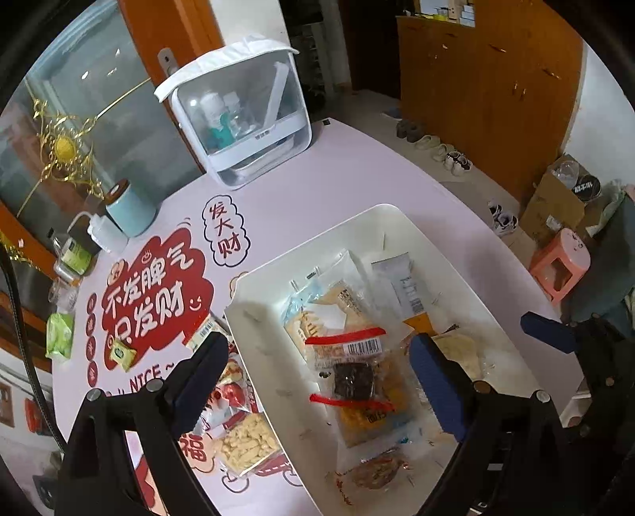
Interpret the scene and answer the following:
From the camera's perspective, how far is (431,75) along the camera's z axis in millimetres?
1212

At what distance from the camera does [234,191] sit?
517 mm

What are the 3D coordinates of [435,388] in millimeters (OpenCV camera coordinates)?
(48, 48, 81)

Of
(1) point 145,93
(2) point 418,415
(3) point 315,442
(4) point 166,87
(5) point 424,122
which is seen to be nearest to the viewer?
(2) point 418,415

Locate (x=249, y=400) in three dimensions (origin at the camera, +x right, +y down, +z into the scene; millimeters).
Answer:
(-77, 153, 248)

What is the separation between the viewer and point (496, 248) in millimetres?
326

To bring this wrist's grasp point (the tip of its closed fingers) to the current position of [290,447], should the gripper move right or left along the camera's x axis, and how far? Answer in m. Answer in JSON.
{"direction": "left", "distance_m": 0.023}

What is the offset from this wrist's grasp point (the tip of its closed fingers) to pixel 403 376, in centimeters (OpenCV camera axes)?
(9.1, 7.6, 9.1)

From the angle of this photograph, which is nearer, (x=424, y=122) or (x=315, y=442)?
(x=315, y=442)

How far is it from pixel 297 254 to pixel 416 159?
1682 mm

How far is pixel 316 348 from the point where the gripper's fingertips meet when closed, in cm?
12.5

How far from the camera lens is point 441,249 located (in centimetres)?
34.7

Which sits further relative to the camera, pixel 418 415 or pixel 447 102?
pixel 447 102

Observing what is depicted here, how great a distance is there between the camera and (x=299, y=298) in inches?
12.61

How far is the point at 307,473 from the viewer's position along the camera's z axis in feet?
0.562

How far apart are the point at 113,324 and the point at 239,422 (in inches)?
15.20

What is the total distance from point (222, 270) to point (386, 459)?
0.376 meters

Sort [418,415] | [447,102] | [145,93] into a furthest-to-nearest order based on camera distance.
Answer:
[447,102] > [145,93] > [418,415]

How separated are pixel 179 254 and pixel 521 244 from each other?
1.621 meters

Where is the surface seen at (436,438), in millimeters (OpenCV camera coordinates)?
(141, 197, 208)

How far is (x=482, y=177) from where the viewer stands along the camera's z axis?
1357 millimetres

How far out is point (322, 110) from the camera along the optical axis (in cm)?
222.2

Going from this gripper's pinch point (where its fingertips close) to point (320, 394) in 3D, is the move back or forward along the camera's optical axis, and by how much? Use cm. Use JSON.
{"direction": "forward", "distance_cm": 7.9}

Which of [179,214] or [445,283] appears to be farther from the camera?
[179,214]

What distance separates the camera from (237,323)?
0.274m

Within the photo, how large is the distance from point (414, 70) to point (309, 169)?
5.675 ft

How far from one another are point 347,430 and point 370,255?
244 millimetres
